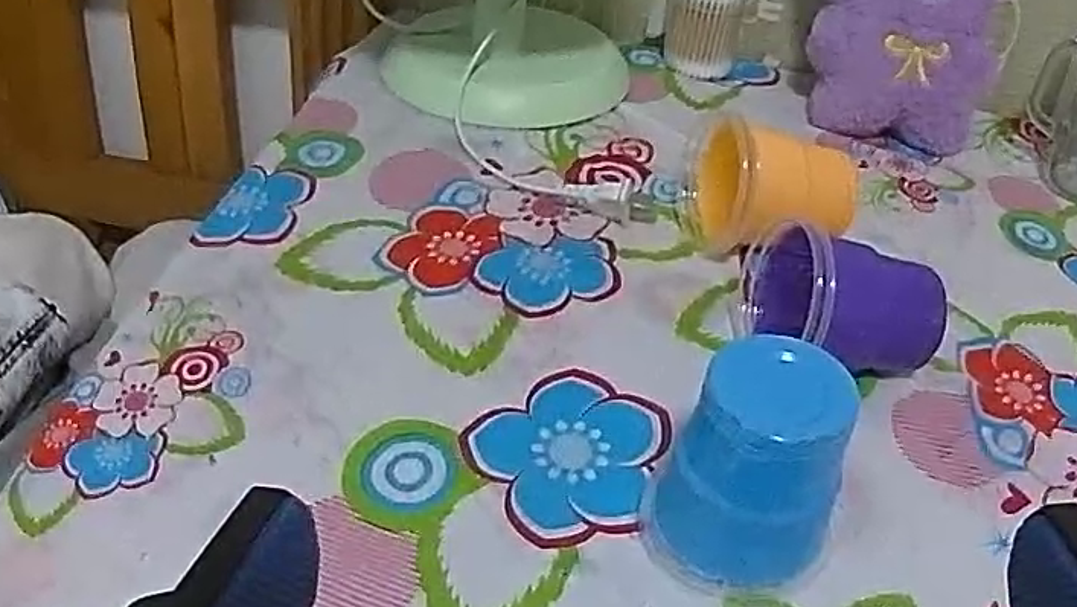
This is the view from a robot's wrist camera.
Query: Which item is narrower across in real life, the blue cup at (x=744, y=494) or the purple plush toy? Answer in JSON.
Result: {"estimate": "blue cup"}
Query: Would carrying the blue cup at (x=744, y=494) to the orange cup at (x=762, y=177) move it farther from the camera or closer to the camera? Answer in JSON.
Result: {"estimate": "farther"}
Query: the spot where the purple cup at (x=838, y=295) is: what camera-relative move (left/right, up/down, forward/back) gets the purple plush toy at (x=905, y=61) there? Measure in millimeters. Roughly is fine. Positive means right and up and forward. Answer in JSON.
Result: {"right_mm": -92, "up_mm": -143, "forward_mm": -221}
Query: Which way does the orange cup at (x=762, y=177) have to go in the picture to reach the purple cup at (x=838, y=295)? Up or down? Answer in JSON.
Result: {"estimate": "down"}
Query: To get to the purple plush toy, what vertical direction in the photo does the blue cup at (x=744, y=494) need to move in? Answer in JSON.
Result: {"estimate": "up"}
